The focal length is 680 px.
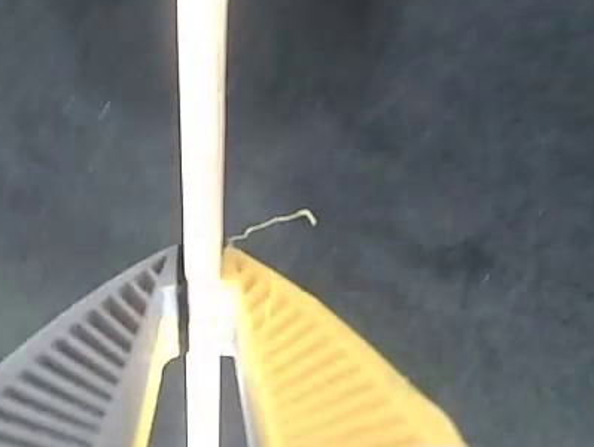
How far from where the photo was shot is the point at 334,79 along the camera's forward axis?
0.147 metres

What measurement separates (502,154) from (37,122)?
10.6 cm

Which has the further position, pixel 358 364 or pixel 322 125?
pixel 322 125

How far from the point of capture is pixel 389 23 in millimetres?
141

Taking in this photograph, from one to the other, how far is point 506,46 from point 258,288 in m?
0.073

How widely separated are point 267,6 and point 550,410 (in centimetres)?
12.7

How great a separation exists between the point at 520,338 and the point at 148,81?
111 millimetres

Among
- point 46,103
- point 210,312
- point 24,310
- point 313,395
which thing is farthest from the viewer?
point 24,310

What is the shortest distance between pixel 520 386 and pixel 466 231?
4.8 cm

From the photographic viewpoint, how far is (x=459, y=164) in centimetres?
15.6

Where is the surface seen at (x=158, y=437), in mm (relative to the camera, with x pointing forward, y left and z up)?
(200, 40, -62)

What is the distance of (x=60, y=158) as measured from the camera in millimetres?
158

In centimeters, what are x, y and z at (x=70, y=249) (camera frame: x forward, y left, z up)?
(17.0, 5.8, -0.7)

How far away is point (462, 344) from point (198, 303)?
0.080 m

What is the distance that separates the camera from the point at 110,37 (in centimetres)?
14.3

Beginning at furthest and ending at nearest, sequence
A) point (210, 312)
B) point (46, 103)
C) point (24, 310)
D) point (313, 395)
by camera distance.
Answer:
point (24, 310)
point (46, 103)
point (210, 312)
point (313, 395)

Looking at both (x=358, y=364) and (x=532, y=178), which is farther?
(x=532, y=178)

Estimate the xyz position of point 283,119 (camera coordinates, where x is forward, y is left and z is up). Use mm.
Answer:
(152, 3, 23)

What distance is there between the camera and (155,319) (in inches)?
4.37

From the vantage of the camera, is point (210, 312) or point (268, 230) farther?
point (268, 230)

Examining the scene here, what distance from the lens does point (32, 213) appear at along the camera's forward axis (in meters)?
0.166

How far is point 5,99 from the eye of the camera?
15.1 centimetres

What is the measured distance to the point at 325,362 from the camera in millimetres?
103
